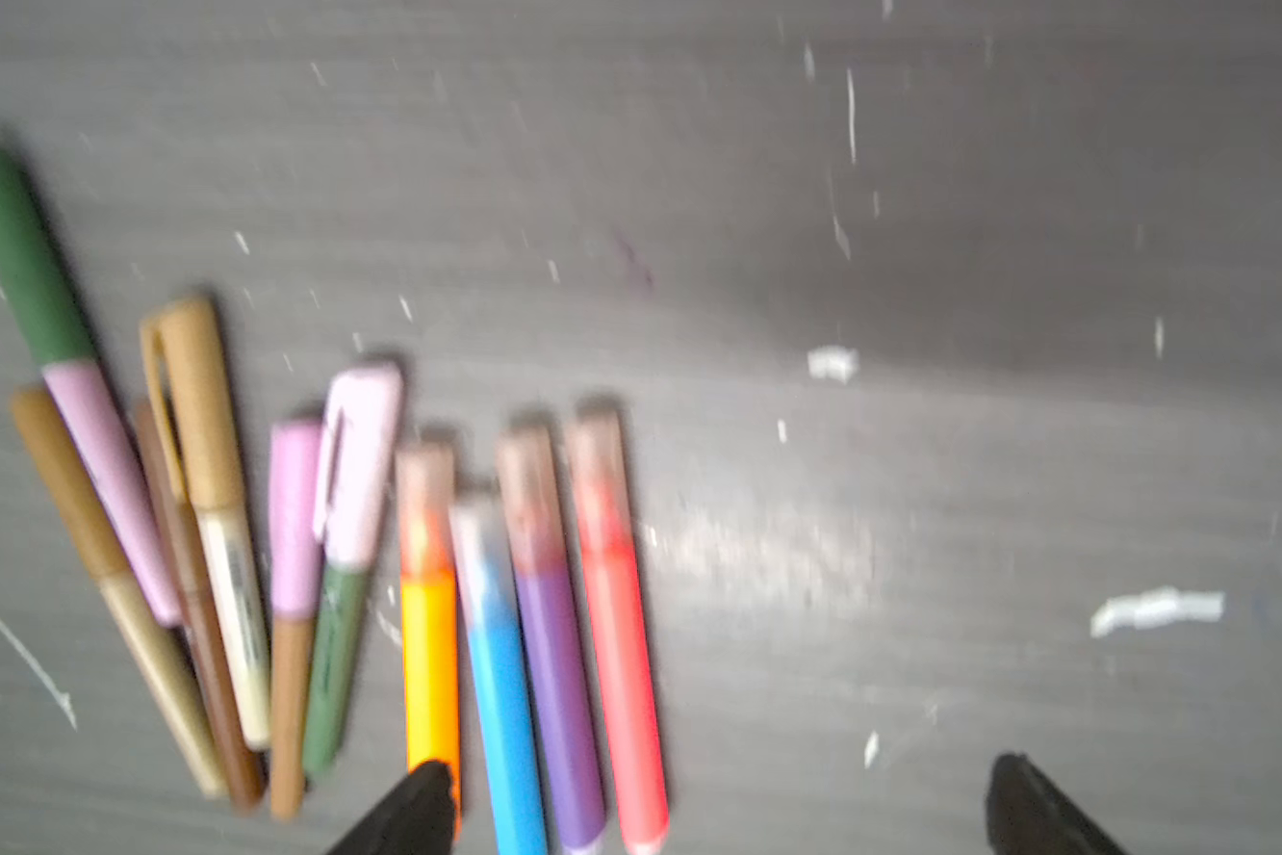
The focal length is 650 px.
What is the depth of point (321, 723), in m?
0.211
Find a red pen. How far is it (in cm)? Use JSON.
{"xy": [598, 462], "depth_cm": 17.9}
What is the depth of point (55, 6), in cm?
17.2
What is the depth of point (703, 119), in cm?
16.1
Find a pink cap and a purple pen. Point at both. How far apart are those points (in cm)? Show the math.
Pink cap: pixel (296, 434), depth ≈ 18.4 cm
Purple pen: pixel (527, 467), depth ≈ 18.2 cm
Difference in the image plane ≈ 6.7 cm
Depth difference = 18.4 − 18.2 = 0.2 cm
Total distance = √(difference in the image plane² + depth difference²) = √(6.7² + 0.2²) = 6.7 cm
